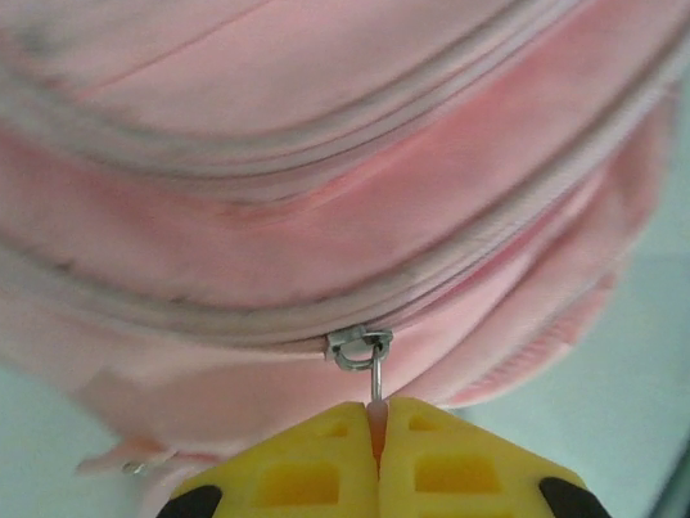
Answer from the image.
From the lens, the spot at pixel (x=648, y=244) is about 352 millimetres away.
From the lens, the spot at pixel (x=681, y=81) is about 384 millimetres away.
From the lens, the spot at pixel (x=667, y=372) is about 354 millimetres away.
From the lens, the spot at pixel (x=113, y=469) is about 194 millimetres away.
